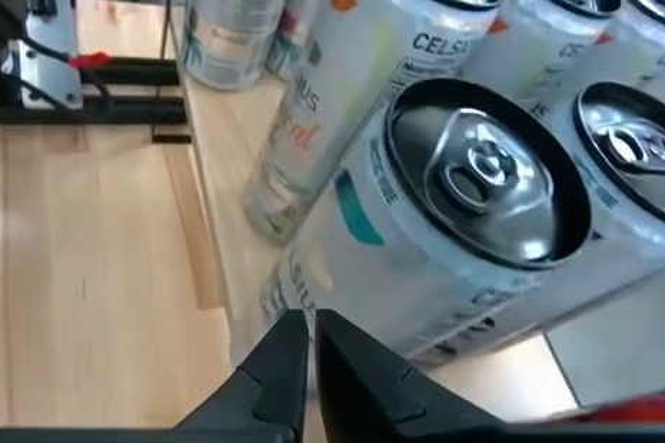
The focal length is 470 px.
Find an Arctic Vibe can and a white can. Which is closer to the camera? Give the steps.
Arctic Vibe can: pixel (446, 219), depth ~ 10.1 cm
White can: pixel (230, 26), depth ~ 26.9 cm
Depths: 10.1 < 26.9
Closer: Arctic Vibe can
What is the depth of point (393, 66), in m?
0.16
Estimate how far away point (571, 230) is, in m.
0.11
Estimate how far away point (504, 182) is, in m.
0.11
